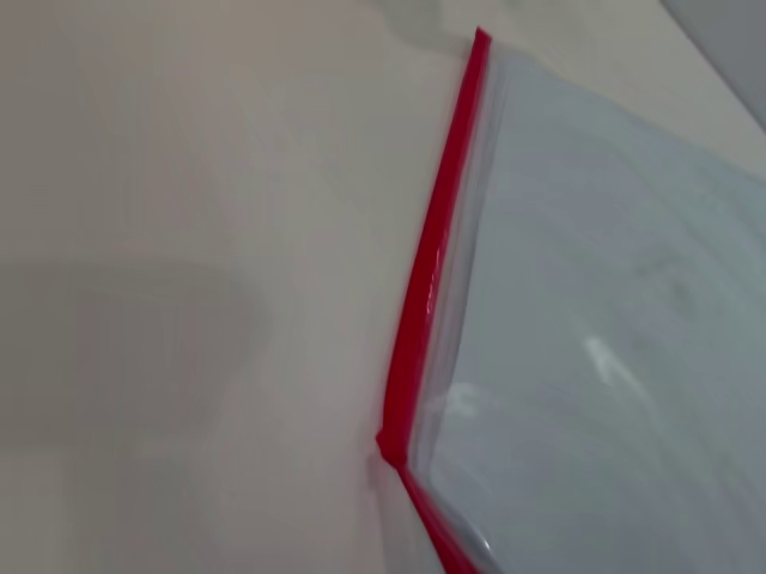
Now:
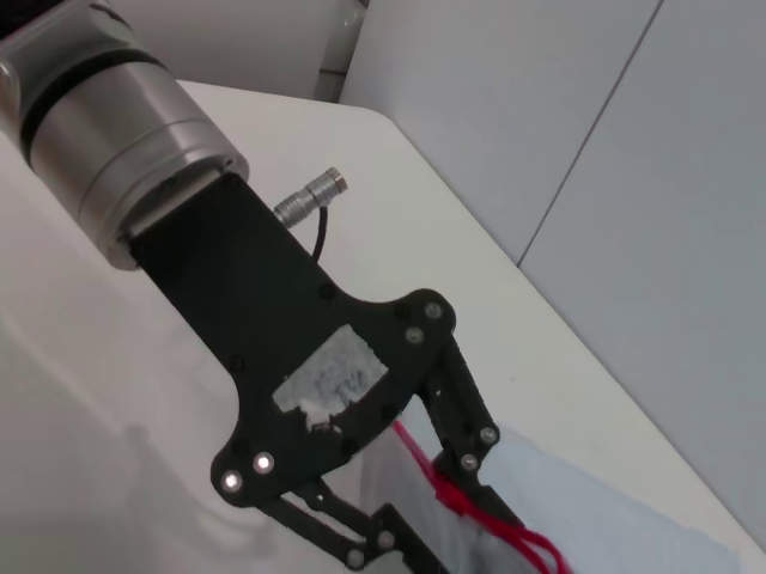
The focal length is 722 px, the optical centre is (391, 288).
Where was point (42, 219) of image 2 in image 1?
out of view
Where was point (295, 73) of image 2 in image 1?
out of view
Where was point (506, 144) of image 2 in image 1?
out of view
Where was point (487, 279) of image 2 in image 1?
out of view
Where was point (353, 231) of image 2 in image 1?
out of view
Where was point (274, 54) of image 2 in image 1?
out of view
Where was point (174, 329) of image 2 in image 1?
out of view
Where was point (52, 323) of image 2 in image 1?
out of view
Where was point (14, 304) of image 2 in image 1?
out of view
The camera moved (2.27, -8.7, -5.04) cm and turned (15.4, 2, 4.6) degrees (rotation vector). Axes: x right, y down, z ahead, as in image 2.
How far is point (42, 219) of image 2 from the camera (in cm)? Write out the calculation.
Match in image 1: out of view, so can't triangulate
Depth ≈ 44.8 cm
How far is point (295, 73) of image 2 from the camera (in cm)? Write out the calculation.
Match in image 1: out of view, so can't triangulate
Depth ≈ 84.2 cm
